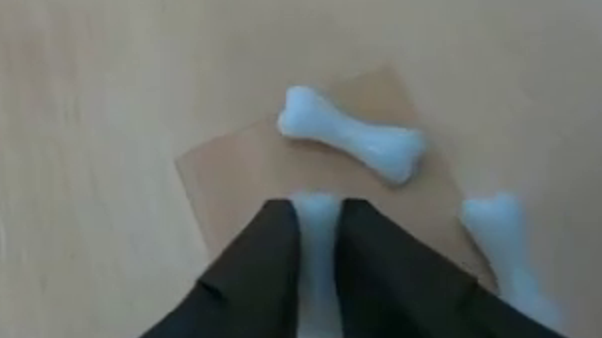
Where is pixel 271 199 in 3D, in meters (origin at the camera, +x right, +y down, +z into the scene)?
(-0.005, 0.005, 0.115)

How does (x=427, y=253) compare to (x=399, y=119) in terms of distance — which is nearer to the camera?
(x=427, y=253)

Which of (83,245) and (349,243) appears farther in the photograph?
(83,245)

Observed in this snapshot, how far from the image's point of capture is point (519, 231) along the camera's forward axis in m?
0.11

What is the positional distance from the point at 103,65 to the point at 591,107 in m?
0.09

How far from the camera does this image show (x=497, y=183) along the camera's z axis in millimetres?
111

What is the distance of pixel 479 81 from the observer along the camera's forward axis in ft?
0.38

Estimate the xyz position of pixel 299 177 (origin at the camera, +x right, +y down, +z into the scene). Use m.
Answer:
(-0.001, 0.001, 0.115)

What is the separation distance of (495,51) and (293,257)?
0.186 ft

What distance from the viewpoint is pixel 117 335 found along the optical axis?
0.370 ft

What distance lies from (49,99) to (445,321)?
0.09 metres

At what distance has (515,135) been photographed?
112 mm

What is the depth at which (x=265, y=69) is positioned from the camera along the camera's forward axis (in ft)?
0.40

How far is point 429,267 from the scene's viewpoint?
0.271 ft

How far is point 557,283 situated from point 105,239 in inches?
3.02

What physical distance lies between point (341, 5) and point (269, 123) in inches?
1.04

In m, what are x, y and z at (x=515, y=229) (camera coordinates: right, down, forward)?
(0.034, 0.009, 0.108)

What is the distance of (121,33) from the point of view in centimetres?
12.5

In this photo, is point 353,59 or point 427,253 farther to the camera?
point 353,59

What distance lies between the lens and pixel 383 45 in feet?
0.39

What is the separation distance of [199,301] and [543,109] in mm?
71
